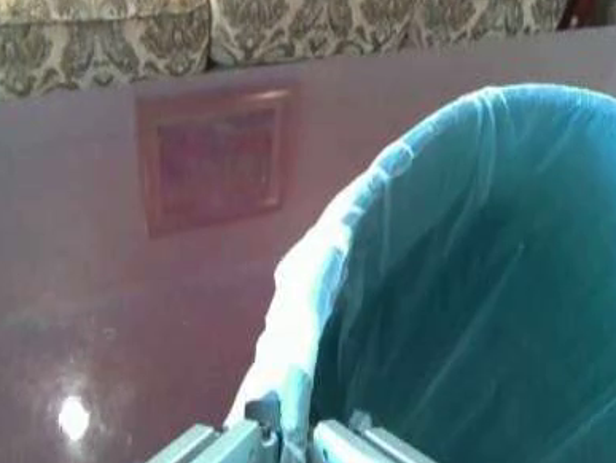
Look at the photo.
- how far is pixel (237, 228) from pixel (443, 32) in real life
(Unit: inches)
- Approx. 38.5 inches
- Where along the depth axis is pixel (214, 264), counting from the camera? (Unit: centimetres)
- Approx. 62.4 centimetres
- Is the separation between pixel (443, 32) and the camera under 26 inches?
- No
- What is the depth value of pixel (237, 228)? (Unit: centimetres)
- Approx. 66.7 centimetres
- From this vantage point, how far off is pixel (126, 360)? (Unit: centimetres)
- Approx. 52.9 centimetres
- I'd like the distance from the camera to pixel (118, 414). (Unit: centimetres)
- Approx. 49.3 centimetres
